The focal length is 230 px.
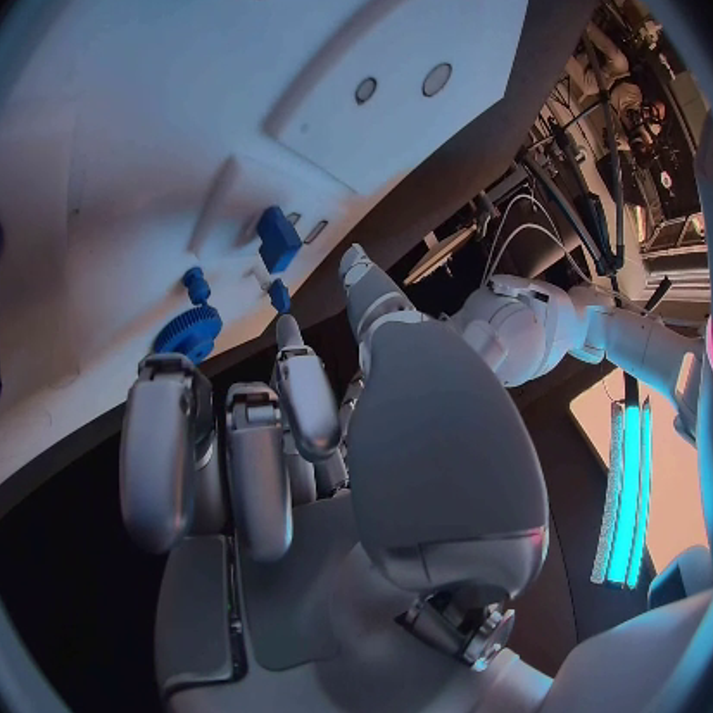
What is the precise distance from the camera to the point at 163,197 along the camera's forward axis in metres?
0.07

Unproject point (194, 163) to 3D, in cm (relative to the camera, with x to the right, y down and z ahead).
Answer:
(-6.4, -6.2, 6.6)

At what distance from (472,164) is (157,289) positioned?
394 millimetres

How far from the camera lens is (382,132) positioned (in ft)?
0.37

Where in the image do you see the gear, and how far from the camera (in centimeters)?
(189,335), 14.7 centimeters

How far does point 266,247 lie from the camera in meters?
0.12

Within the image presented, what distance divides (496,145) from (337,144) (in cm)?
31.8

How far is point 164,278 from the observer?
0.334 feet

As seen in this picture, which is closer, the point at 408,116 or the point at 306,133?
the point at 306,133

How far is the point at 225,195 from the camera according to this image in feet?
0.28

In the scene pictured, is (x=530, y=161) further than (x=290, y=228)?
Yes

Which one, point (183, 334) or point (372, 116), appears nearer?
point (372, 116)

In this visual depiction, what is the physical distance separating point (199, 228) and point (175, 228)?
1.3 centimetres

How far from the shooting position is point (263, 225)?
0.380 ft

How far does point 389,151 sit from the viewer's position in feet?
0.45

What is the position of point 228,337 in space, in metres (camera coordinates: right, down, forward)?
(-0.151, -0.018, 0.250)

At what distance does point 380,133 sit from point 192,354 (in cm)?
18.3

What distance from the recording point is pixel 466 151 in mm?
229
